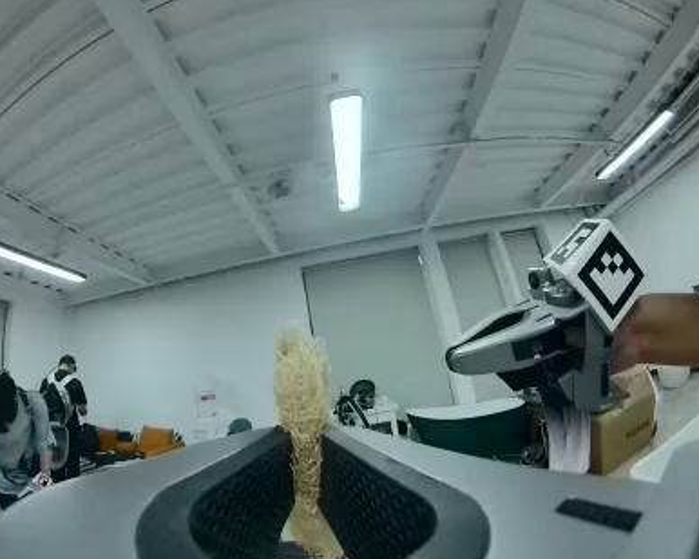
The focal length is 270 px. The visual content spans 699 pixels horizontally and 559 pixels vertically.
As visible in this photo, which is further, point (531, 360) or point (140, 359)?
point (140, 359)

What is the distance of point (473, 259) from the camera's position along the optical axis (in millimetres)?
3677

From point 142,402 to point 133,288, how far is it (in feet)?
5.371

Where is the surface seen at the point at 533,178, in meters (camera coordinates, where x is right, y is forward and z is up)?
(2.321, 3.109, 1.263)

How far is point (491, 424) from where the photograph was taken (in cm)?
237.9

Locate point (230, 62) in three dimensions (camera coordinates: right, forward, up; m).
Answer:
(-0.613, 1.217, 1.240)

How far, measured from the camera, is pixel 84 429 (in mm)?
2286

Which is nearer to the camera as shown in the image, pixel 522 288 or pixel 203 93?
pixel 203 93

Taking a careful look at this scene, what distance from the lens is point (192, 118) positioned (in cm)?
129.8

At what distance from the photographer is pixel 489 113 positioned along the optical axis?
1813mm

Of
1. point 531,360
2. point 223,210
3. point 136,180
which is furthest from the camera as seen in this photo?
point 223,210

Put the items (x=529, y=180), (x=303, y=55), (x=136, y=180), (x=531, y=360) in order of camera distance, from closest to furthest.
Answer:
1. (x=531, y=360)
2. (x=303, y=55)
3. (x=136, y=180)
4. (x=529, y=180)

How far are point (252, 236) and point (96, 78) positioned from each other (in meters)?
2.332

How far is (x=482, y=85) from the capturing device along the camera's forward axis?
5.408 feet

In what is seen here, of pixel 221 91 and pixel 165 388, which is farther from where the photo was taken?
pixel 165 388

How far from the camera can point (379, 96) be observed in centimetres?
172.6

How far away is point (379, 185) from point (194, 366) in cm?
307.9

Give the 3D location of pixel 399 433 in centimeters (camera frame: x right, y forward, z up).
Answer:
(57.7, 271.8, -164.2)

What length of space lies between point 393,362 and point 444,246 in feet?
5.549

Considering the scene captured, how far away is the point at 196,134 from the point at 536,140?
2.914 m

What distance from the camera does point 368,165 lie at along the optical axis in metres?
2.431

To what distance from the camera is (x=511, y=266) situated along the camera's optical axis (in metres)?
3.495

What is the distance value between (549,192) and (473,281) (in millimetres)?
1580
